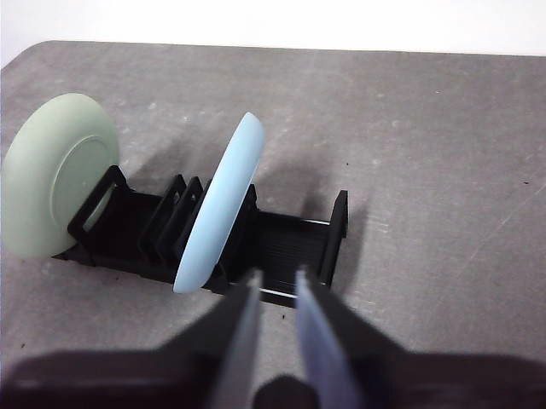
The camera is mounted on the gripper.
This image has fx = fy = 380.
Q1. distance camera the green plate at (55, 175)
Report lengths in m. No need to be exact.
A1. I'd say 0.39 metres.

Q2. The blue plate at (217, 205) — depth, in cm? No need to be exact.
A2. The depth is 31 centimetres.

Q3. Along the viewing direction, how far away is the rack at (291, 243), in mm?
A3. About 474 millimetres from the camera.

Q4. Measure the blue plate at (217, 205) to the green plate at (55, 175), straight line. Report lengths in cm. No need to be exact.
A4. I'd say 20 centimetres.

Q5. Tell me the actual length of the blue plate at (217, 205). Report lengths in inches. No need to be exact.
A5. Best guess, 7 inches.

